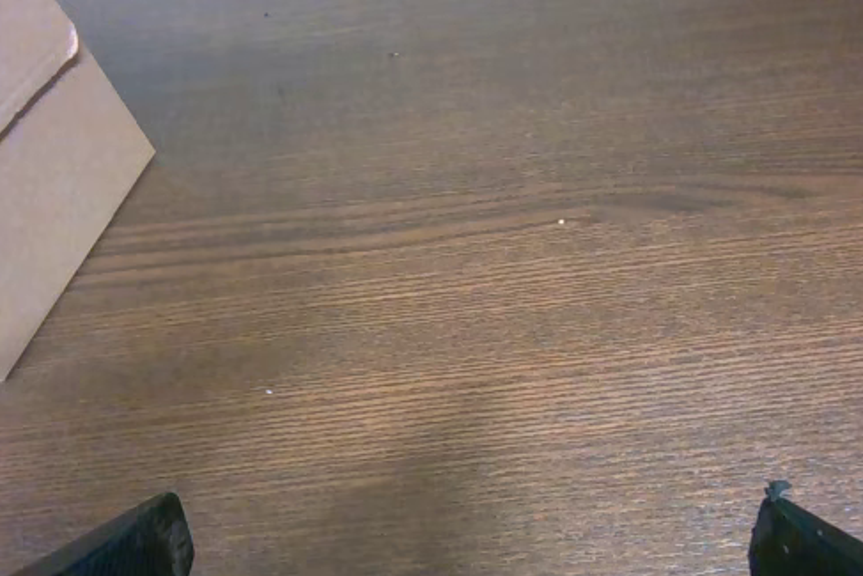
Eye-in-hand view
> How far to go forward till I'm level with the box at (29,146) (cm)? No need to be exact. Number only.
16
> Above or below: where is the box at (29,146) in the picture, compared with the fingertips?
above
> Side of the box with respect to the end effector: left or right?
left
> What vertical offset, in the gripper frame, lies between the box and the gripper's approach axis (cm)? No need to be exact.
4 up
